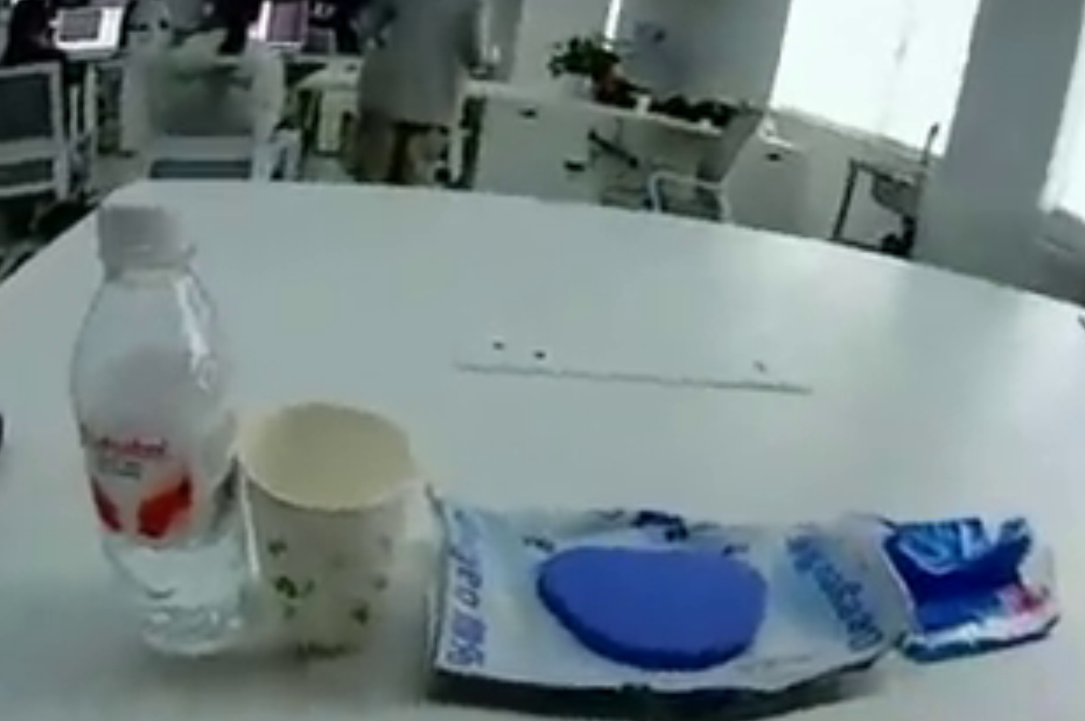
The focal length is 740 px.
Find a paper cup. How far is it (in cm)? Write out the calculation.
Pixel: (330, 477)
Edge pixels: (317, 405), (357, 644)
Size in the image = sqrt((357 - 317)^2 + (644 - 405)^2) = 242 px
True size ≈ 9.6 cm
Depth = focal length * true size / size in the image = 740 * 9.6 / 242 = 29.4 cm
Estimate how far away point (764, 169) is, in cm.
325.7
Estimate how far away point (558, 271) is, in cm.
76.0
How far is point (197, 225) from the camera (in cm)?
75.4
